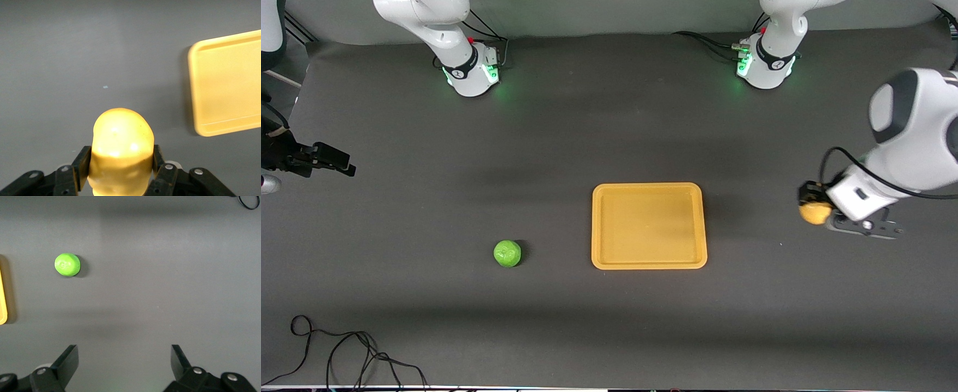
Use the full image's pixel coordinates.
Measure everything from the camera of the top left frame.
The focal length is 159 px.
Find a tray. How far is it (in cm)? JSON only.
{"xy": [228, 85], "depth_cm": 44.3}
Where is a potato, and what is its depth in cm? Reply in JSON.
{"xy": [121, 153], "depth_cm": 13.5}
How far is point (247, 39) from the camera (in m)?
0.40
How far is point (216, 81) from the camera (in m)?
0.44
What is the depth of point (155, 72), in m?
0.43
